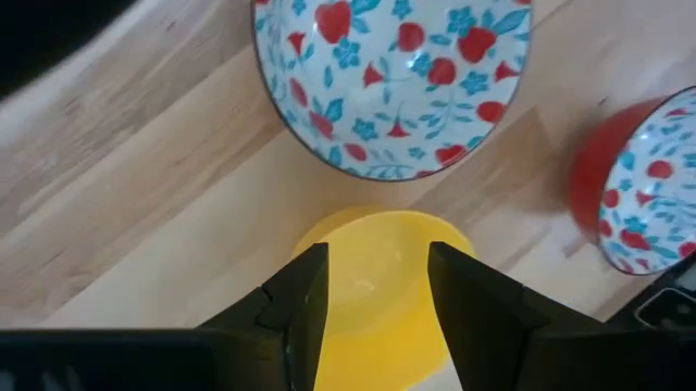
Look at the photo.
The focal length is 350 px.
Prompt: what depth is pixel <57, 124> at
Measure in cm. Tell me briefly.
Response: 16.0 centimeters, roughly.

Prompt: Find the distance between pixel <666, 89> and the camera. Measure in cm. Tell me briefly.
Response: Approximately 25.8 centimeters.

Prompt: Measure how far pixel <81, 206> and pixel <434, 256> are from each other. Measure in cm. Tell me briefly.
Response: Around 17.4 centimeters.

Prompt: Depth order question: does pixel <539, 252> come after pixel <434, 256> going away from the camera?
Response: yes

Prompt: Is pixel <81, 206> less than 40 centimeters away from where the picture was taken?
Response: yes

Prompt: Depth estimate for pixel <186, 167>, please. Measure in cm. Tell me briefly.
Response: That's 18.2 centimeters.

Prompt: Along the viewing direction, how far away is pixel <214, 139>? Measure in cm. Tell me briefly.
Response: Looks like 18.1 centimeters.

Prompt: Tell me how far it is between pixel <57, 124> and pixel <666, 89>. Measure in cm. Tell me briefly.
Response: Looks like 38.4 centimeters.

